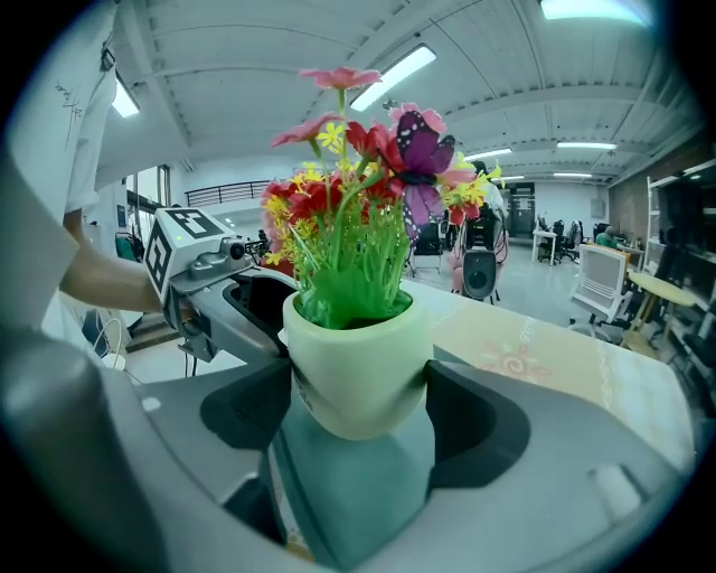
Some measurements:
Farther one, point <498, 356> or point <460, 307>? point <460, 307>
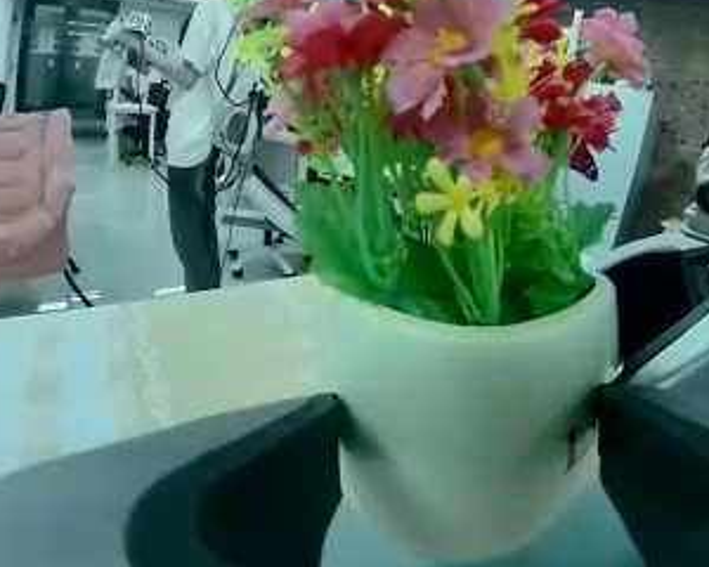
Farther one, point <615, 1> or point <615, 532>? point <615, 1>
